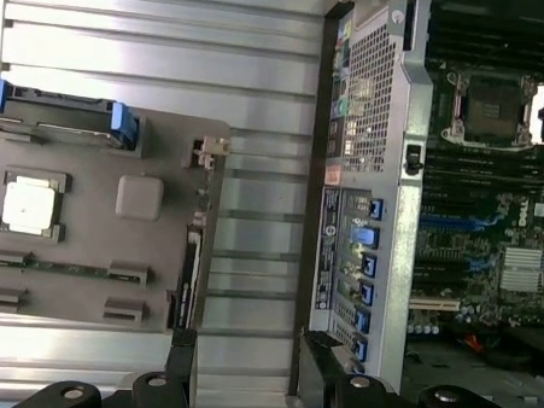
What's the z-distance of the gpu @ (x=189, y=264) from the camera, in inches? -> 15 in
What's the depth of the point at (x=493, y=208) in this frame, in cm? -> 50 cm
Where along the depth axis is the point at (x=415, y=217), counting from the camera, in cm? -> 32 cm
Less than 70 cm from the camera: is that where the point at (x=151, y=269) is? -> Yes
